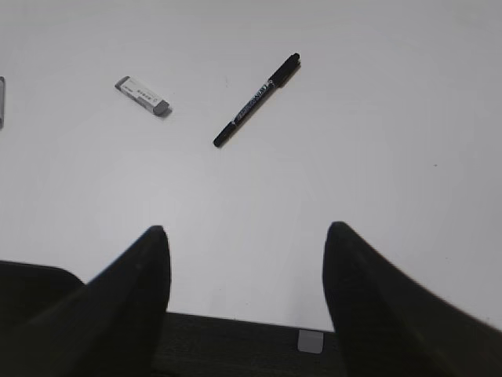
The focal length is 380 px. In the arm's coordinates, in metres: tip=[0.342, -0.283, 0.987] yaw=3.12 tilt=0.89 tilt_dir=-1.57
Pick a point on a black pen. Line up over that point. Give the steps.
Black pen: pixel (278, 78)
Spot straight below the gripper: (250, 322)
Error right in the picture ≈ 0.031 m
Error up in the picture ≈ 0.233 m
Picture right, in the arm's axes = (cos(yaw), sin(yaw)) = (cos(3.12), sin(3.12)) = (-1.000, 0.022)
Picture up, in the arm's axes = (-sin(yaw), cos(yaw)) = (-0.022, -1.000)
Move = error right × picture right + error up × picture up = 0.031 × (-1.000, 0.022) + 0.233 × (-0.022, -1.000) = (-0.036, -0.232) m
Goal = tip + move = (0.342, -0.283) + (-0.036, -0.232) = (0.306, -0.515) m
Distance to move = √((-0.036)² + (-0.232)²) = 0.235 m
Lined up before the move (within 0.02 m)? 0.235 ≥ 0.02, so no
